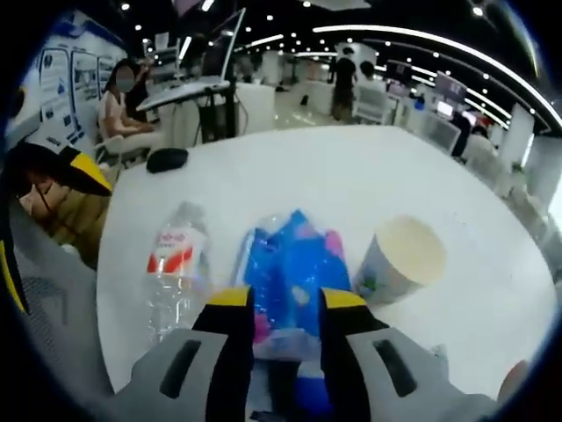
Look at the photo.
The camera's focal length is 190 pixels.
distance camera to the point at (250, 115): 1.691 m
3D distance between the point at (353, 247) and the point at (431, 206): 0.231 m
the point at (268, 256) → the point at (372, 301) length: 0.104 m
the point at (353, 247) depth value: 0.210 m
